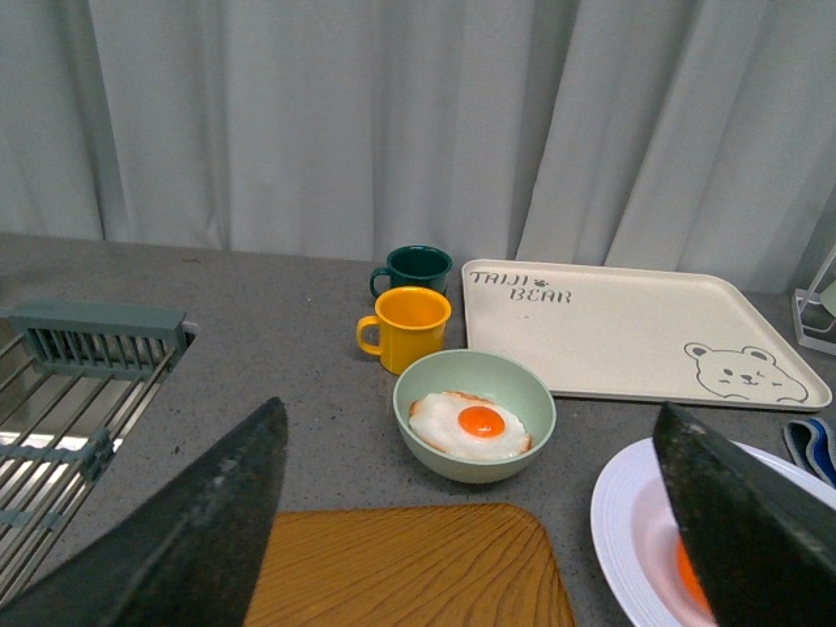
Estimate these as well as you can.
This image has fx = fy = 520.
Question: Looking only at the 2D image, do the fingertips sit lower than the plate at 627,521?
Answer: No.

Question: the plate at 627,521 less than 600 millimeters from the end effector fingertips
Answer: Yes.

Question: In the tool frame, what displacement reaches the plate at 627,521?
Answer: Right 145 millimeters; down 246 millimeters; forward 176 millimeters.

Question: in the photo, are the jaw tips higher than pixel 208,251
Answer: No.

